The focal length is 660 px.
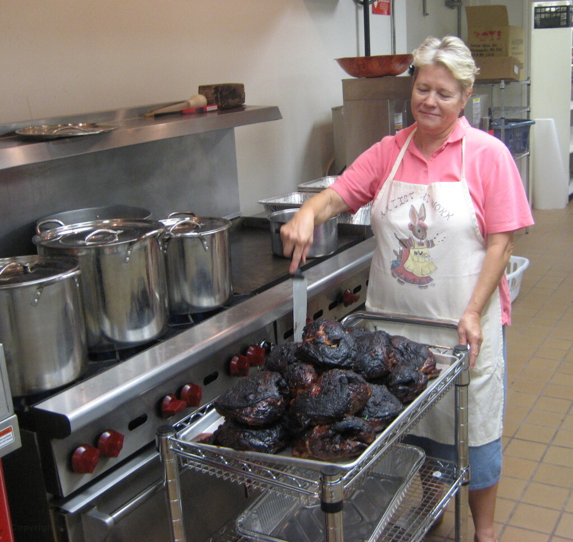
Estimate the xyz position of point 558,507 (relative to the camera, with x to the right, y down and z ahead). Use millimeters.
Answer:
(959, 832, 2342)

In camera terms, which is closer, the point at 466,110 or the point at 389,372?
the point at 389,372

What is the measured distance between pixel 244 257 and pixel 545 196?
507 centimetres

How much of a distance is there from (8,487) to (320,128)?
273 cm

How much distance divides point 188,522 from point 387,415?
71 centimetres

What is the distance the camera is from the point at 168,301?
181 centimetres

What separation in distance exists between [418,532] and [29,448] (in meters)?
0.94

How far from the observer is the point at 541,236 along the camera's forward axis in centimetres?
563

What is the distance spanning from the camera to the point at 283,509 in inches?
68.1

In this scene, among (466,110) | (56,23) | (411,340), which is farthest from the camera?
(466,110)

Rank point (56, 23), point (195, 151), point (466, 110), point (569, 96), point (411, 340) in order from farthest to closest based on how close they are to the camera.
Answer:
point (569, 96)
point (466, 110)
point (195, 151)
point (56, 23)
point (411, 340)

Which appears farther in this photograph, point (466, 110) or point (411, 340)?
point (466, 110)

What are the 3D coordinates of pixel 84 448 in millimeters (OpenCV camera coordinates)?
(-418, 368, 1377)

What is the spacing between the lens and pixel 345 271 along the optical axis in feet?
7.14

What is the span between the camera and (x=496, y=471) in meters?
1.95

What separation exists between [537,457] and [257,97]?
2.00m

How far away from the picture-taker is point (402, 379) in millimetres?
1433

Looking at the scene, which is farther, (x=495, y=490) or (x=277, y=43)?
(x=277, y=43)

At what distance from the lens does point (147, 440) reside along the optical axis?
5.14 feet

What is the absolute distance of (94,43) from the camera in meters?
2.27

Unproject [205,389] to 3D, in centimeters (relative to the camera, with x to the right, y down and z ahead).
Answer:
(-21, 31, 172)

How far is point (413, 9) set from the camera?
17.5 feet

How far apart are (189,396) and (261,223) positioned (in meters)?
1.29
